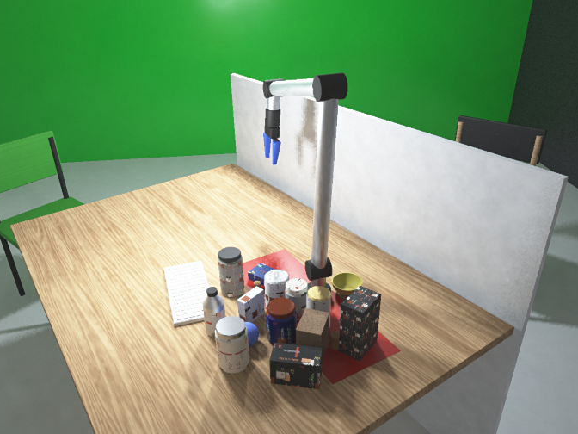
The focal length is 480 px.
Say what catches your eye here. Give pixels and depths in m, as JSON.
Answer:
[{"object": "keyboard", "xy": [187, 292], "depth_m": 1.502}, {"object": "box", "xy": [313, 329], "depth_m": 1.226}, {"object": "bottle", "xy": [212, 310], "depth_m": 1.303}, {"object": "jar", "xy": [230, 271], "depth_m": 1.450}]

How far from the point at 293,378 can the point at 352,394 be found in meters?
0.145

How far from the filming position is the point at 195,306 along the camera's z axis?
4.730 ft

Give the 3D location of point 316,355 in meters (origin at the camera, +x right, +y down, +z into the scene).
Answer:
(0.065, 0.336, 1.176)

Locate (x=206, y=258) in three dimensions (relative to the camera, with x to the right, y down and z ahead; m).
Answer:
(-0.293, 0.148, 1.700)

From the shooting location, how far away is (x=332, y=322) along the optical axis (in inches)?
54.98

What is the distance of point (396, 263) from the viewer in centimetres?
165.6

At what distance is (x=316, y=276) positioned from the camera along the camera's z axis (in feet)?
4.680

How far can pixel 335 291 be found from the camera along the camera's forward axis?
60.05 inches

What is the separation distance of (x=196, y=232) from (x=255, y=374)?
0.770m

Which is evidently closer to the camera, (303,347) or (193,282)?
(303,347)

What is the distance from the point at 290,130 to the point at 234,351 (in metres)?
1.102

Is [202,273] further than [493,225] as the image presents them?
Yes

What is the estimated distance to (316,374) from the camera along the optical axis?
1158 mm

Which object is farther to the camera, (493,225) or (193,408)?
(493,225)

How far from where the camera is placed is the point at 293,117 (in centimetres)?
198.3

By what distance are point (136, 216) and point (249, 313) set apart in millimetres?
855

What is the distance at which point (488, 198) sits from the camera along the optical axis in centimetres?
135.3
